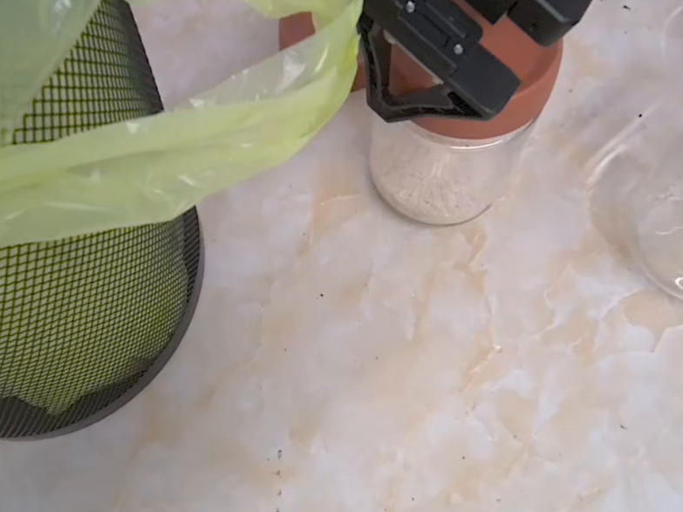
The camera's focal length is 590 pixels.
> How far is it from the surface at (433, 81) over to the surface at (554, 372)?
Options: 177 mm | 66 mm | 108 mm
177 mm
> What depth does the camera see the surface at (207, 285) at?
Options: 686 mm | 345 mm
345 mm
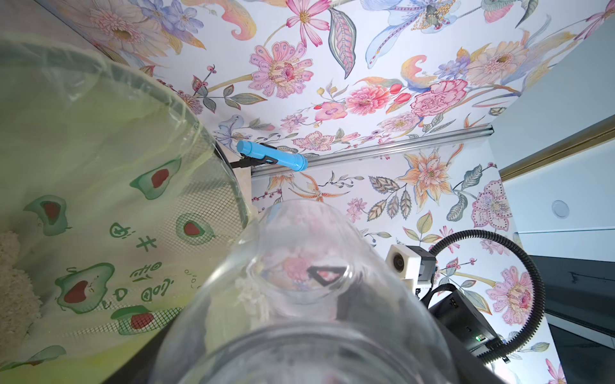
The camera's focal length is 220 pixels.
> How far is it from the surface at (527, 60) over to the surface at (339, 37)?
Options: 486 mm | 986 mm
486 mm
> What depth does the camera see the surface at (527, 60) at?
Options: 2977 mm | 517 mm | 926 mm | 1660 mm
517 mm
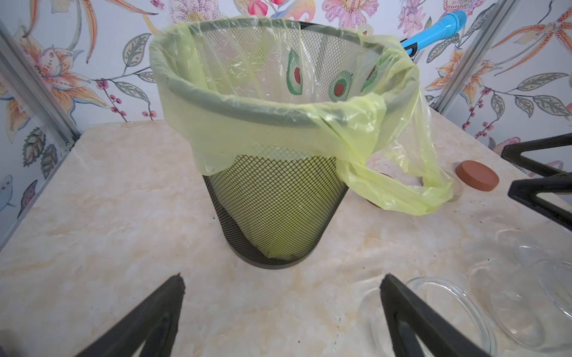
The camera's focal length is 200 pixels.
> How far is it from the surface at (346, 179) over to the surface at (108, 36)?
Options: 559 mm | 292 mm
559 mm
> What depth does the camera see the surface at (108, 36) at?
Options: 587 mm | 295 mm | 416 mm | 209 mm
416 mm
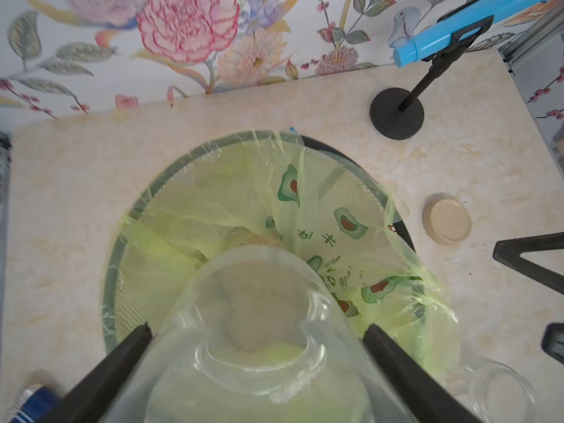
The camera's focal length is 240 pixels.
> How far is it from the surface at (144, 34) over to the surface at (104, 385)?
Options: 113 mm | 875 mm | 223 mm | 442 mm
442 mm
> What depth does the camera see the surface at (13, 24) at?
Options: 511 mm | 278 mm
278 mm
